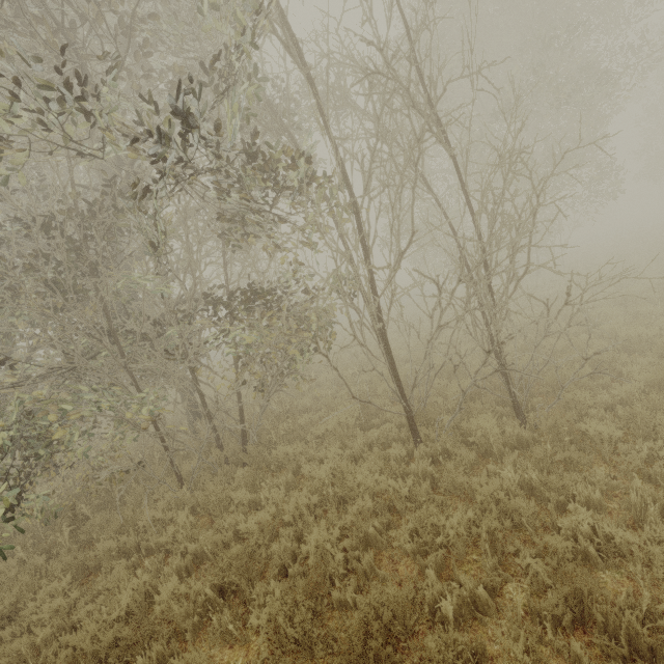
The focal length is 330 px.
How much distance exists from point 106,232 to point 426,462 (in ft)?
23.3

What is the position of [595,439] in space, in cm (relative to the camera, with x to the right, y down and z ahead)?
(396, 162, 500)

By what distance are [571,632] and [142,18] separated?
9.86m

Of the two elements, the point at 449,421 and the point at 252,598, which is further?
the point at 449,421

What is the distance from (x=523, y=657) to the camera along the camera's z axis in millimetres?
2527

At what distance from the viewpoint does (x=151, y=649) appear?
3906 millimetres

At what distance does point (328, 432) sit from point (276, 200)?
486cm

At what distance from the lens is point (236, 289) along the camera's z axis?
7.44 m

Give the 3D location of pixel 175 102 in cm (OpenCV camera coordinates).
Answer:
(-140, -206, 298)

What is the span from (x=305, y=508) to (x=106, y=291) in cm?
499

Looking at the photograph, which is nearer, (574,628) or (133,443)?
(574,628)

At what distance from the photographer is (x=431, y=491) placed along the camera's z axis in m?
4.89

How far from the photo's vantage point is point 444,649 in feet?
9.50

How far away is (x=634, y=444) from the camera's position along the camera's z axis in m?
5.07

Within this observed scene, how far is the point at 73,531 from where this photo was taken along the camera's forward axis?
21.3 feet

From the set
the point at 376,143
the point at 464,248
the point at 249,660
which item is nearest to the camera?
the point at 249,660

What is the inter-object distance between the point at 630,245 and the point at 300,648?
27534 mm

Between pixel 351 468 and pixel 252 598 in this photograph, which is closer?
pixel 252 598

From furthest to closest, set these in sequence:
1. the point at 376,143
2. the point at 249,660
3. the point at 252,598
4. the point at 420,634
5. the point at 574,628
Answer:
the point at 376,143 → the point at 252,598 → the point at 249,660 → the point at 420,634 → the point at 574,628

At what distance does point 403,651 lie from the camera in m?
3.26

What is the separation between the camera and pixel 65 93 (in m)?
3.09

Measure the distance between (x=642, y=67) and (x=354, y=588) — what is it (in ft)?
71.5

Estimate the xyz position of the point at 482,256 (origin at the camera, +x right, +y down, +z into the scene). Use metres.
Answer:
(2.44, -1.21, 5.36)
